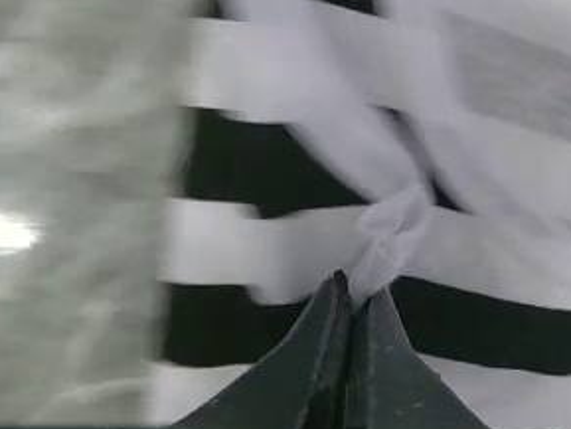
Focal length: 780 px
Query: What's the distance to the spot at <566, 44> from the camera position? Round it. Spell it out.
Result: Eighteen centimetres
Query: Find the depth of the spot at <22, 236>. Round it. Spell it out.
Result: Eighteen centimetres
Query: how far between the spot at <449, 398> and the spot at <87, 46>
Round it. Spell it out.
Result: Eleven centimetres
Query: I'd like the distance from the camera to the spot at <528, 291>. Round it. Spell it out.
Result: Twenty centimetres
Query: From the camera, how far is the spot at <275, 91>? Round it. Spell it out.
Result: Seventeen centimetres
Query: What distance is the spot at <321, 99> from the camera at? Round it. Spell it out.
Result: Seventeen centimetres
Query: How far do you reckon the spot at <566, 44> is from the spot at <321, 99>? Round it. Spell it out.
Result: Six centimetres
